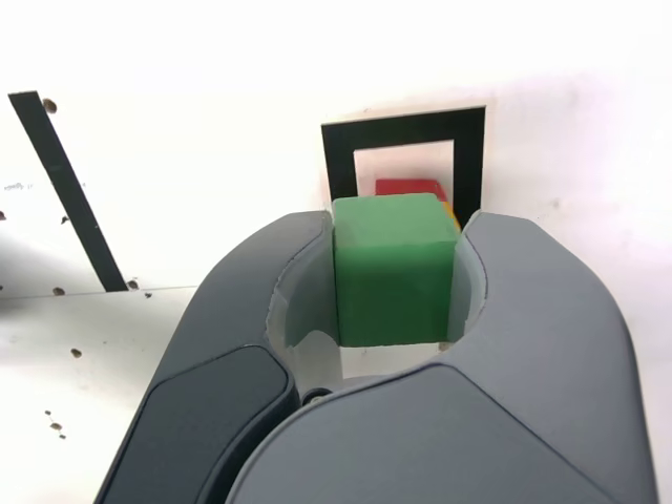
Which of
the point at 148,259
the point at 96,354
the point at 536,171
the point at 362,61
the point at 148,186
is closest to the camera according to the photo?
the point at 362,61

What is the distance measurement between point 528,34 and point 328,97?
4.48 inches

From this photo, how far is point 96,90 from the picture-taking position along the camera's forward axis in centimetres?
24.8

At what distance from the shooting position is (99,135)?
10.29 inches

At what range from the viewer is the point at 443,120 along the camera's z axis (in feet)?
0.799

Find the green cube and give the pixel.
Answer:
(394, 269)

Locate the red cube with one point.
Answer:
[405, 187]

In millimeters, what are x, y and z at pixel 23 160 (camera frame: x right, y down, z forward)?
(-208, -62, 273)

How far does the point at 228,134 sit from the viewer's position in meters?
0.256

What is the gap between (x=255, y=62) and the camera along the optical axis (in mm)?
234

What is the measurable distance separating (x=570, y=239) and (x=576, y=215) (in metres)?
0.018

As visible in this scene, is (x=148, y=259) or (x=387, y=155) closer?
(x=387, y=155)

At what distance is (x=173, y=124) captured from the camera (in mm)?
255

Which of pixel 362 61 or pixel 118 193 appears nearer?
pixel 362 61

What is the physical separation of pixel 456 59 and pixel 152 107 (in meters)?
0.182

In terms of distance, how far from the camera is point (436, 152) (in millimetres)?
254

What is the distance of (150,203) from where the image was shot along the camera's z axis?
283 millimetres

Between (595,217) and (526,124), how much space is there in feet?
0.273

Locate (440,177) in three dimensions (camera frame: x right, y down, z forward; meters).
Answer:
(0.069, -0.048, 0.261)

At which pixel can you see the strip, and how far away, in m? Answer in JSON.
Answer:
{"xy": [68, 190], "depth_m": 0.282}
